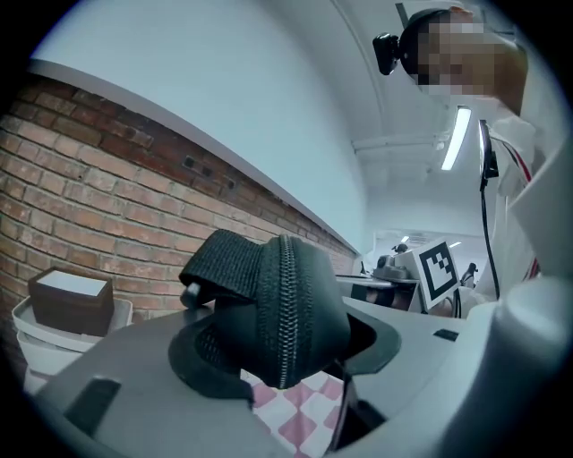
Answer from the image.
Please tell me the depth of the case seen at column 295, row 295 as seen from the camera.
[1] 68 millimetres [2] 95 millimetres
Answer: 1
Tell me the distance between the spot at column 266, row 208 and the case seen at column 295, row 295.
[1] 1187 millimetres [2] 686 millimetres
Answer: 2
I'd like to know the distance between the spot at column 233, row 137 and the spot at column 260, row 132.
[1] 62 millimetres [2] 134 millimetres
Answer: 2
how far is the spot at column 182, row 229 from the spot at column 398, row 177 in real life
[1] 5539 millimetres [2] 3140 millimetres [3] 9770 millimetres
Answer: 2
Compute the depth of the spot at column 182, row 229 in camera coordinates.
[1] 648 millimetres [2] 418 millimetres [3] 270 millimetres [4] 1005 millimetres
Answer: 2
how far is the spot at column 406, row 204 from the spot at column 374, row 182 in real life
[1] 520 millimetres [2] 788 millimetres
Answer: 2
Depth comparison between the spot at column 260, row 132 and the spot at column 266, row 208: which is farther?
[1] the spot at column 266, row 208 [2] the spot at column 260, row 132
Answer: 1
